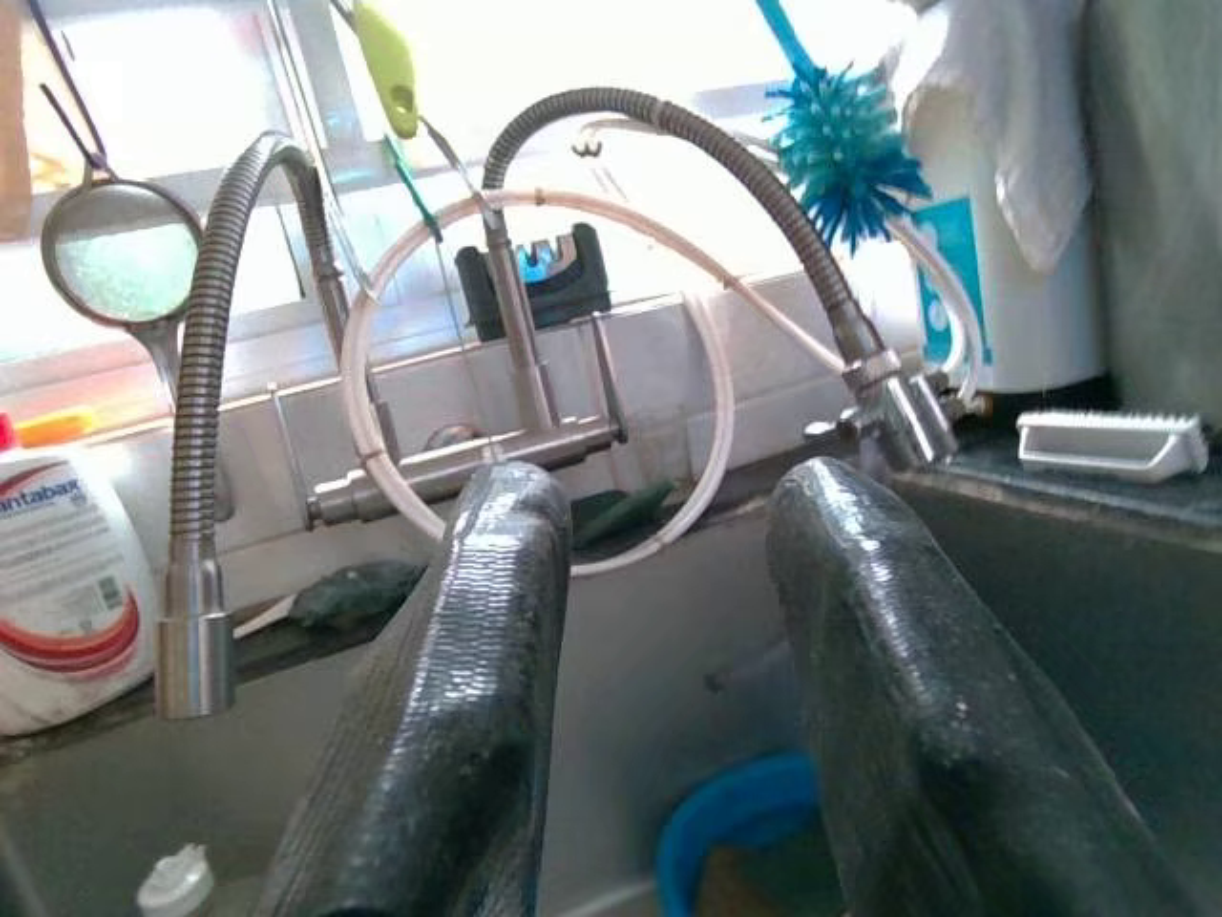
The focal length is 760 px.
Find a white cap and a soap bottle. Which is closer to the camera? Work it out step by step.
White cap: at (180, 883), depth ≈ 33.0 cm
Soap bottle: at (79, 593), depth ≈ 36.9 cm
Comparison: 33.0 < 36.9
Closer: white cap
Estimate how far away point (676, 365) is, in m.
0.49
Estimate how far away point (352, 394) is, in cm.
39.4
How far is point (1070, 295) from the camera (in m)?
0.41
